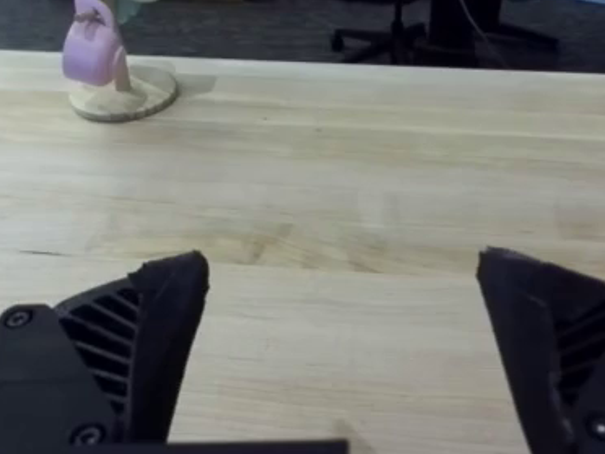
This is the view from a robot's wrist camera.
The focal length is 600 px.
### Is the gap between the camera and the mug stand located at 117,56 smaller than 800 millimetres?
yes

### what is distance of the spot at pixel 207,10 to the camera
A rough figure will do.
3032 millimetres

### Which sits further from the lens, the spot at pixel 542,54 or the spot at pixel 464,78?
the spot at pixel 542,54

